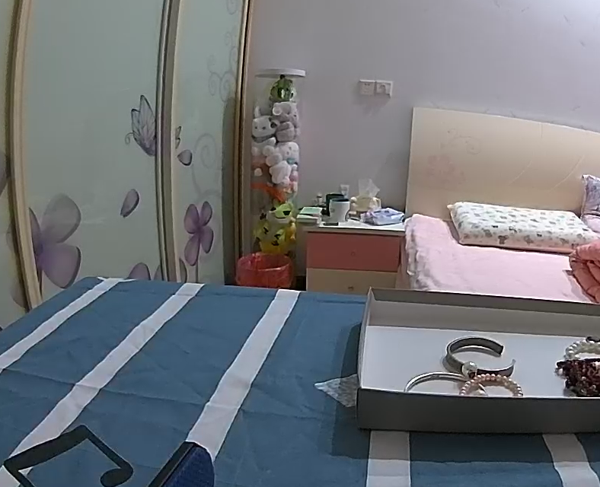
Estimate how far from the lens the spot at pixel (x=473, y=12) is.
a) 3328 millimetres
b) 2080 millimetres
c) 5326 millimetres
b

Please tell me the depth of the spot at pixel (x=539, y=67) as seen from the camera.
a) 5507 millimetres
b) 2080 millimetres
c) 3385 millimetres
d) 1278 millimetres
b

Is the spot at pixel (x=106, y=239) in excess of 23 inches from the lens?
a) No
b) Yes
b

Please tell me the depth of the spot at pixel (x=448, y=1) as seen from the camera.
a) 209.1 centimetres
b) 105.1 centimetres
a

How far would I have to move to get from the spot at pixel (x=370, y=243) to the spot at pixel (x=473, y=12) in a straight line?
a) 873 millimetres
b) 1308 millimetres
b

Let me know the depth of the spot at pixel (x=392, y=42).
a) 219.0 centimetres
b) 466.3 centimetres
a

